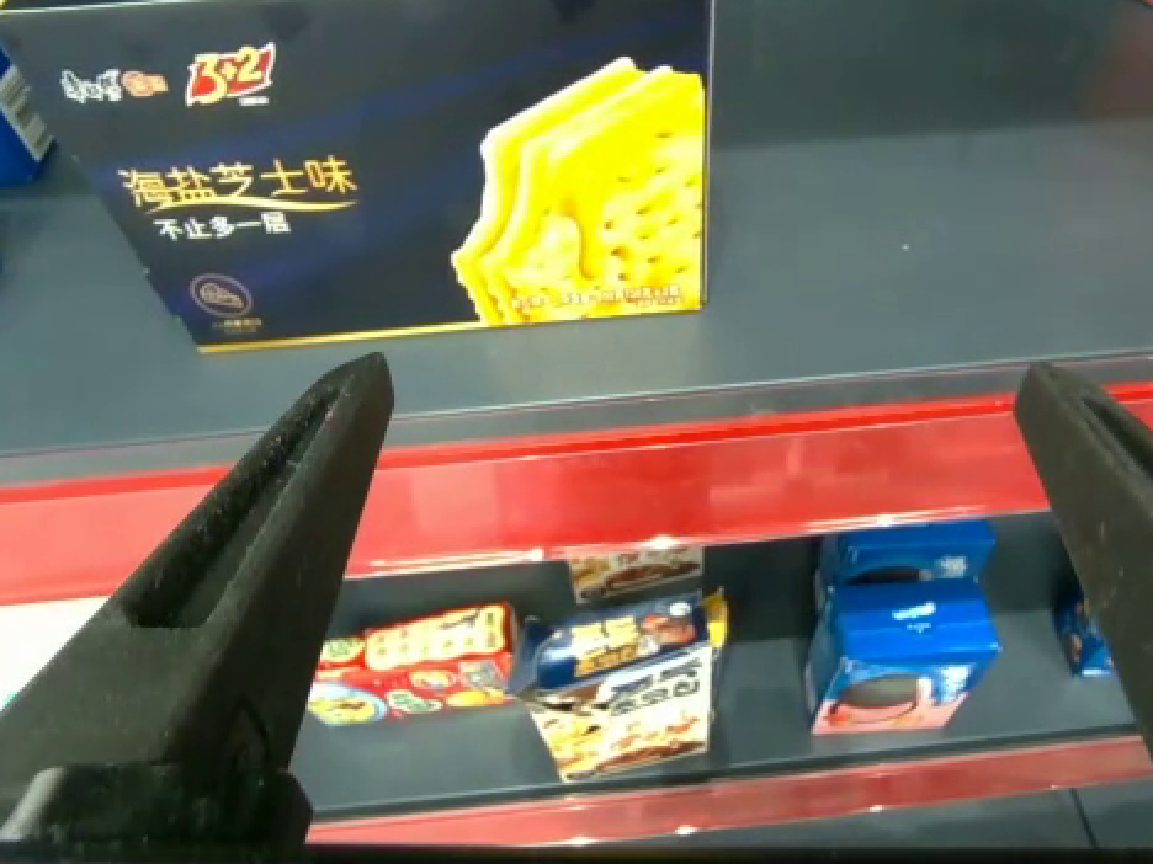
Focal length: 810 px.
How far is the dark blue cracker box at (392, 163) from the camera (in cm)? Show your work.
True size ≈ 15.7 cm
Endpoints: (82, 163), (705, 163)
Size in the image = 705 - 82 = 623 px
Depth = focal length · true size / size in the image = 810 · 15.7 / 623 = 20.4 cm
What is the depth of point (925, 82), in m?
0.330
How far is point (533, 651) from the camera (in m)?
0.453
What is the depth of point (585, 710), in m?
0.460
